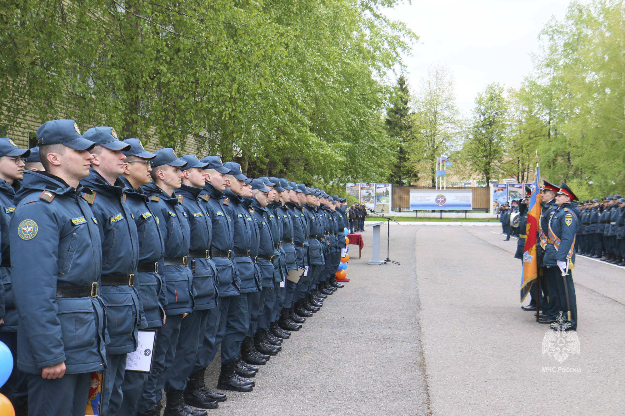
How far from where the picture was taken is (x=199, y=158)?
1585 centimetres

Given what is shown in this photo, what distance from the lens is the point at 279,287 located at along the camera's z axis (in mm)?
6703

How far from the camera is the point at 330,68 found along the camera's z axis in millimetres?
16172

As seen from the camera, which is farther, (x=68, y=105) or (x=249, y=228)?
(x=68, y=105)

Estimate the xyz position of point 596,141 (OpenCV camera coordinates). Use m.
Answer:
(16.91, -3.96, 30.33)

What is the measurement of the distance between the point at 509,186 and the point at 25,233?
50.2m

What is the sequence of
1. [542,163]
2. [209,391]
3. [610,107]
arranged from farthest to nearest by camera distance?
[542,163], [610,107], [209,391]

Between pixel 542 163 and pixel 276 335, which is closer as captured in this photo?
pixel 276 335

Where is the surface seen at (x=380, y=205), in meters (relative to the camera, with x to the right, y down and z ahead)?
(6.49, -0.24, 48.88)

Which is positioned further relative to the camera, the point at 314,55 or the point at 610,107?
the point at 610,107

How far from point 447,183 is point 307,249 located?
64.2m

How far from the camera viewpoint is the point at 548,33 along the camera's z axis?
43.6 metres

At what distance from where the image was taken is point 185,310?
14.0ft

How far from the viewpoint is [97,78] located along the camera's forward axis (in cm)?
881

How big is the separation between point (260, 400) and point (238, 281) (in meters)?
1.17

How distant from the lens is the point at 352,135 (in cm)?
2283

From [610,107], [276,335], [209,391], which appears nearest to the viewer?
[209,391]

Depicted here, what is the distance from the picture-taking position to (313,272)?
9461mm

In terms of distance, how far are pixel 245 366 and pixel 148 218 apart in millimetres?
2666

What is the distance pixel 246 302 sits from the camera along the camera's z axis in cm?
549

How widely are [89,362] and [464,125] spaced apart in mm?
62082

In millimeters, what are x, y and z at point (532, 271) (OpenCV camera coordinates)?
(3662, 1062, 8492)

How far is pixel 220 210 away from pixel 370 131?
63.1 feet
